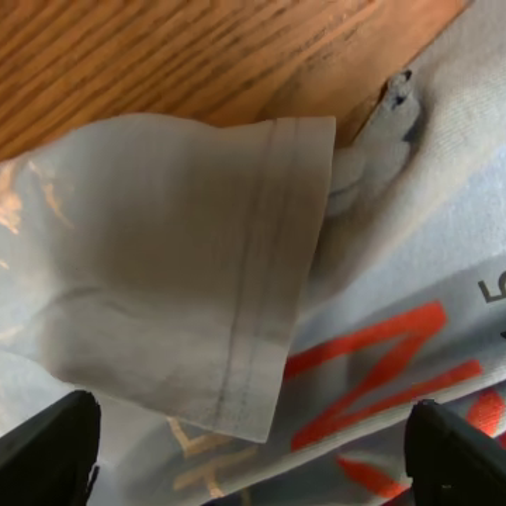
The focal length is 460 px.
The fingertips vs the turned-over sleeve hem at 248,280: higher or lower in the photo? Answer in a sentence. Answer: The fingertips are lower in the photo.
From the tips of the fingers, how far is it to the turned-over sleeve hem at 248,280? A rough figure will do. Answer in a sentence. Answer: The gap from the gripper tips to the turned-over sleeve hem at 248,280 is around 42 mm.
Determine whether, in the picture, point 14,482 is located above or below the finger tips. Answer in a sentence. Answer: Point 14,482 appears below the finger tips in the picture.
